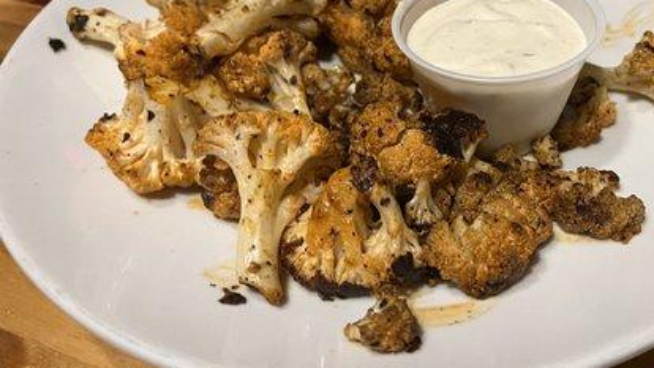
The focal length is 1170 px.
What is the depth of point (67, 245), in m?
0.358
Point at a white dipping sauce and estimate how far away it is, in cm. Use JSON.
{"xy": [496, 33], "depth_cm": 39.8}
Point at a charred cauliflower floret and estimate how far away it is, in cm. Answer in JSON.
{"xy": [267, 182], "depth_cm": 36.6}
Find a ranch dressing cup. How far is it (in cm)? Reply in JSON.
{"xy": [503, 93], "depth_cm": 37.8}
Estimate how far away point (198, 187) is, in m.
0.389
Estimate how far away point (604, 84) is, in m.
0.412
